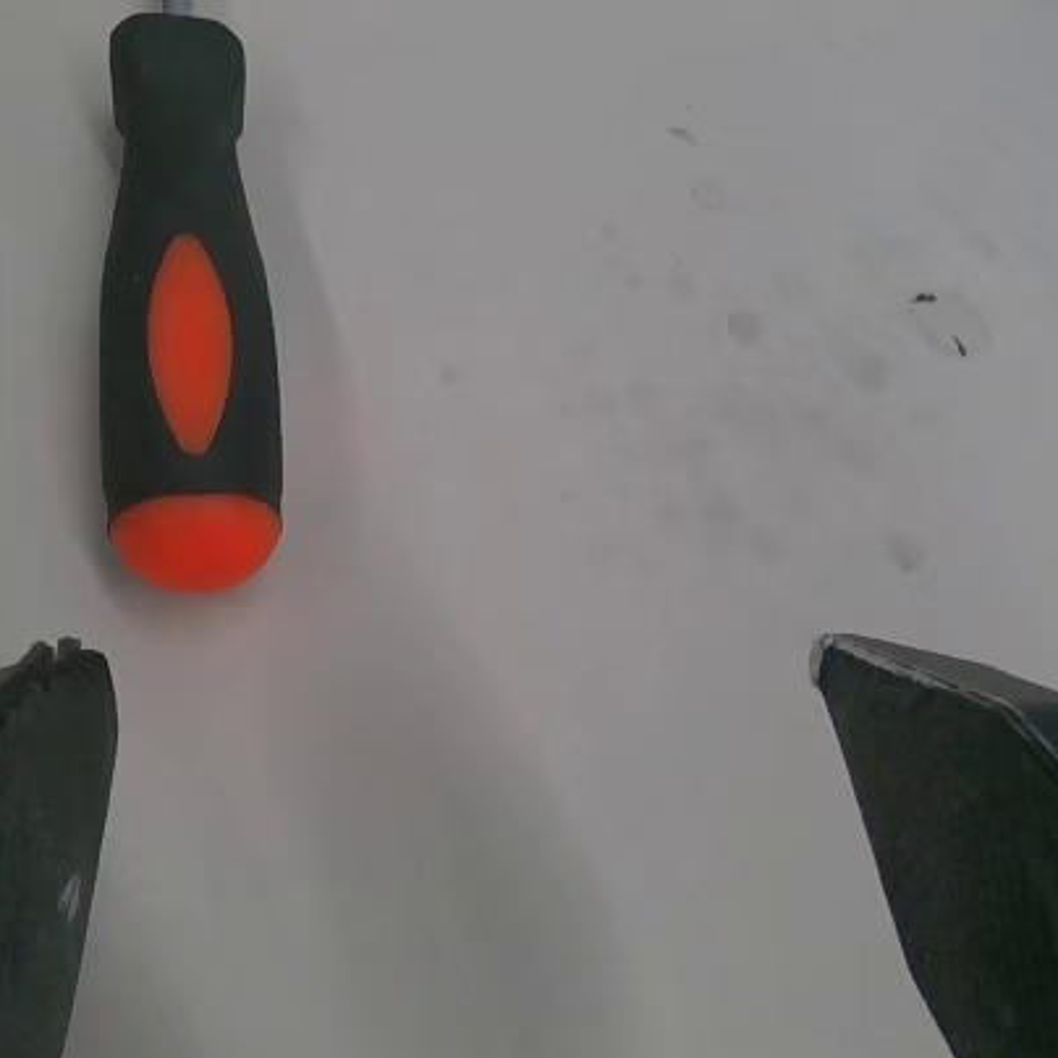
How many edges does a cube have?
Twelve edges
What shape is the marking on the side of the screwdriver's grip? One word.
Oval
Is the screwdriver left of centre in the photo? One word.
Yes
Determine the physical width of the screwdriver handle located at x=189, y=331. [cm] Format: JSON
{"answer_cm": 2.2}
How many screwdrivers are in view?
There is one screwdriver.
